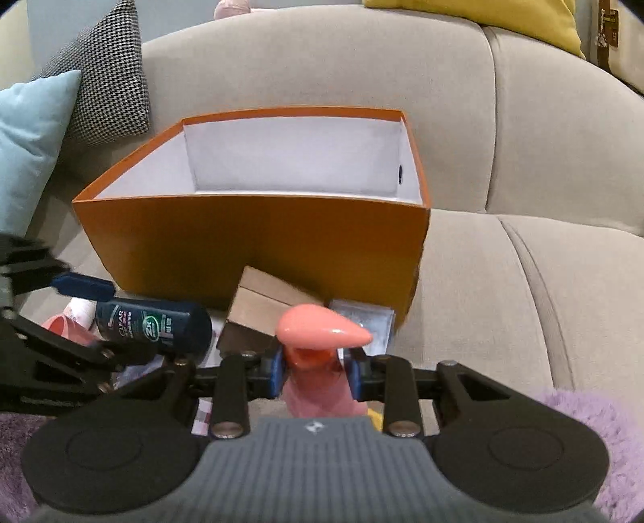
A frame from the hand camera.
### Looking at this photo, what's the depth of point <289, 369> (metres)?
Roughly 0.110 m.

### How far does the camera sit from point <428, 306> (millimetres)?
Roughly 244 mm.

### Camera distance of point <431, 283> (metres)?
Roughly 0.266 m.

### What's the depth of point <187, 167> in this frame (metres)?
Roughly 0.380 m.

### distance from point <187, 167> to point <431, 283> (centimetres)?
Roughly 35.1 cm.

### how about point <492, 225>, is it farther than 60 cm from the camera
No.

